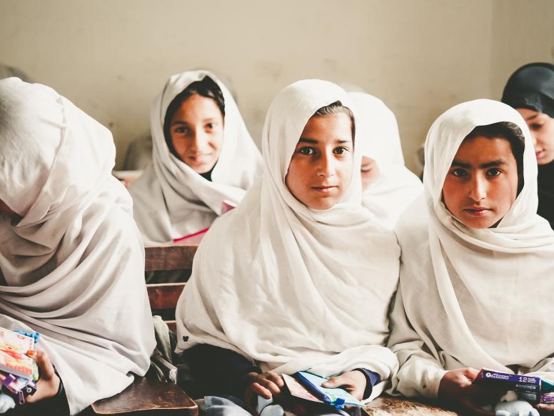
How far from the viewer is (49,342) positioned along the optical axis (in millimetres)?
2084

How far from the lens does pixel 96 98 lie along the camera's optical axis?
4.72 metres

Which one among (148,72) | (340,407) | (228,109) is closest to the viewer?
(340,407)

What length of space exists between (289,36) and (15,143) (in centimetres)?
295

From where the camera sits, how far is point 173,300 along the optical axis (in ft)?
9.50

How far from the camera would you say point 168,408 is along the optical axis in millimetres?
1916

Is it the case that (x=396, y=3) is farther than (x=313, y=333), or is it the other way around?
(x=396, y=3)

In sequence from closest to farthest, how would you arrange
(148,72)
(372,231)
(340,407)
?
(340,407)
(372,231)
(148,72)

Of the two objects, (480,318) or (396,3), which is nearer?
(480,318)

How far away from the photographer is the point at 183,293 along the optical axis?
8.17ft

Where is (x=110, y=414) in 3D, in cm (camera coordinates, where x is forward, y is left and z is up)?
(191, 43, -53)

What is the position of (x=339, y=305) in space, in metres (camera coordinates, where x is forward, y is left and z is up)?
(2.29, -0.19, -0.30)

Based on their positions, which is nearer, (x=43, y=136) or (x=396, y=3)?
(x=43, y=136)

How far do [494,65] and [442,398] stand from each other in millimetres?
3277

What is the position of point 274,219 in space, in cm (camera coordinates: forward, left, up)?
(237, 1, -4)

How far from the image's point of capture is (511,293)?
7.36ft

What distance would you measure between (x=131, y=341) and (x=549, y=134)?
210 cm

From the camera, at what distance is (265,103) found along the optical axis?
4862 mm

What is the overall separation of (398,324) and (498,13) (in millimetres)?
3120

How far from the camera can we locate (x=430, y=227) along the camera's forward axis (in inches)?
91.2

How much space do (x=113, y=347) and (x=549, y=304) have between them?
1.31 meters

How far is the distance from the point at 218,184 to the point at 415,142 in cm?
177

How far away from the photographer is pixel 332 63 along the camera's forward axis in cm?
486
